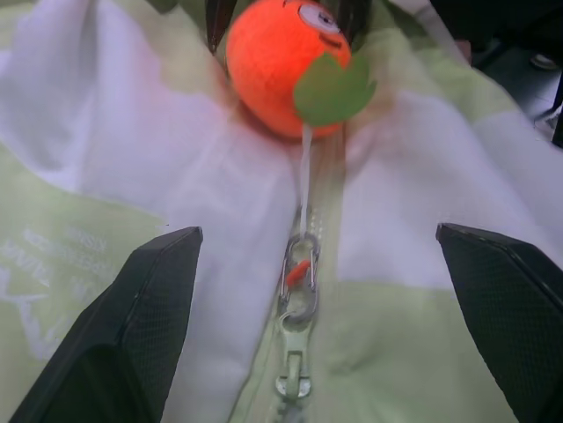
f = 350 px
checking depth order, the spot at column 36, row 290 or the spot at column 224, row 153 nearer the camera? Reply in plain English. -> Looking at the spot at column 36, row 290 and the spot at column 224, row 153, the camera sits closer to the spot at column 36, row 290.
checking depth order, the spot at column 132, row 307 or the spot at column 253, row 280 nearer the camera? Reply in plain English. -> Looking at the spot at column 132, row 307 and the spot at column 253, row 280, the camera sits closer to the spot at column 132, row 307.
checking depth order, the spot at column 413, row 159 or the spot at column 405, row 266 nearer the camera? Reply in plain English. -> Looking at the spot at column 413, row 159 and the spot at column 405, row 266, the camera sits closer to the spot at column 405, row 266.
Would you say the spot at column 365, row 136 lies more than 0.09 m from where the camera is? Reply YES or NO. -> YES.
